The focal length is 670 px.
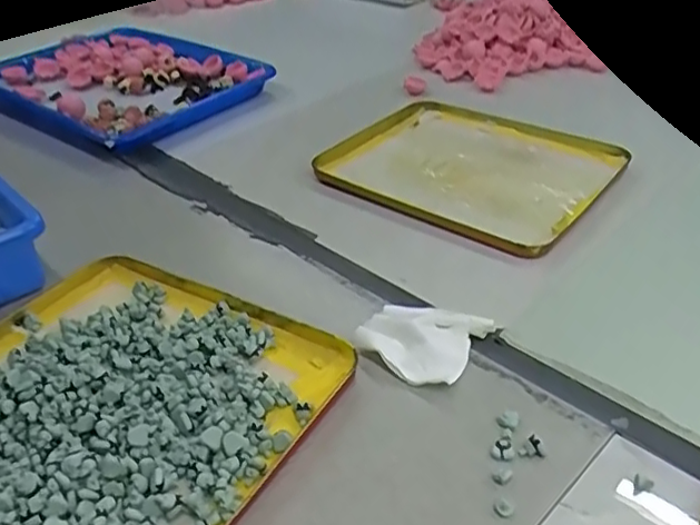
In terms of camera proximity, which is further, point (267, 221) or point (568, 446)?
point (267, 221)

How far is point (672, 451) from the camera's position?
0.372 metres

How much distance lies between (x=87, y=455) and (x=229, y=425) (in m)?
0.078

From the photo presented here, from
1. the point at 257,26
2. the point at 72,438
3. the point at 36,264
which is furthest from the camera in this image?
the point at 257,26

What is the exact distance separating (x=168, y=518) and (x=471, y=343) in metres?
0.217

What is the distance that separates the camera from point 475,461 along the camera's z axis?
370 millimetres

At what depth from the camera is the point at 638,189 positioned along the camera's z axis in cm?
58.1

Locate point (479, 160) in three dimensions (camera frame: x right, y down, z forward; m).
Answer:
(0.124, -0.098, 0.642)

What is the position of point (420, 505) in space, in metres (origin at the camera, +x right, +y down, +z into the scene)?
(0.037, 0.128, 0.350)

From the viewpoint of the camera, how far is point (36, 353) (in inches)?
17.96

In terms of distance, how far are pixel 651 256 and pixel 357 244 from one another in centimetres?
24.1

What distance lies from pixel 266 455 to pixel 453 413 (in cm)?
11.3

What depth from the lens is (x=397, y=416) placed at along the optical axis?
0.403 m

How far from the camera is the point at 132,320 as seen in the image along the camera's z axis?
1.550ft

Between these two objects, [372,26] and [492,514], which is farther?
[372,26]

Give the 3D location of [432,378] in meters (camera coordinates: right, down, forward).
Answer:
(0.051, 0.072, 0.415)

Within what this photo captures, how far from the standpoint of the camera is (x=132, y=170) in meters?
0.666

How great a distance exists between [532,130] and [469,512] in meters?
0.443

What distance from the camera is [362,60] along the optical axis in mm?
1265

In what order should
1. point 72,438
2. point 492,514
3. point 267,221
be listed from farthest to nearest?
1. point 267,221
2. point 72,438
3. point 492,514

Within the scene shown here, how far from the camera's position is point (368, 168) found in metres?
0.645

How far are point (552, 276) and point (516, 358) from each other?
0.325 feet

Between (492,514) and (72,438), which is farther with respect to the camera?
(72,438)
